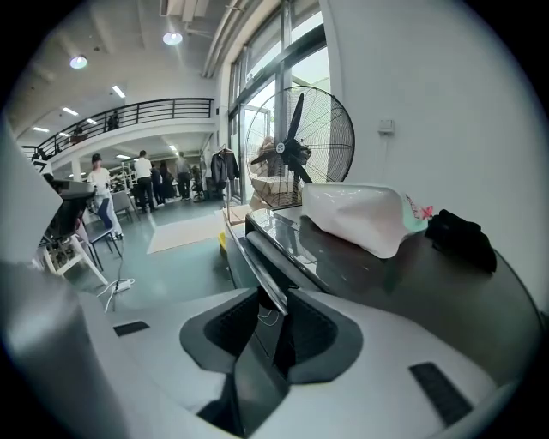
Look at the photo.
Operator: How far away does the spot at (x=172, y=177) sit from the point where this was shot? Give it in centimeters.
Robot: 364.8 centimeters from the camera.
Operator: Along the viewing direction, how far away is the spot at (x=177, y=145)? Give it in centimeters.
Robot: It's about 366.2 centimeters away.
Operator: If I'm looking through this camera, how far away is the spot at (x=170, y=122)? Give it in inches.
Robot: Approximately 118.9 inches.
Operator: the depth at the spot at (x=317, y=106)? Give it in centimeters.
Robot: The depth is 56.7 centimeters.
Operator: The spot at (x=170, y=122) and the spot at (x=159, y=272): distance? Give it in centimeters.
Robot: Somewhere around 493.1 centimeters.
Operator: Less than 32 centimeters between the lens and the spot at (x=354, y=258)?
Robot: yes
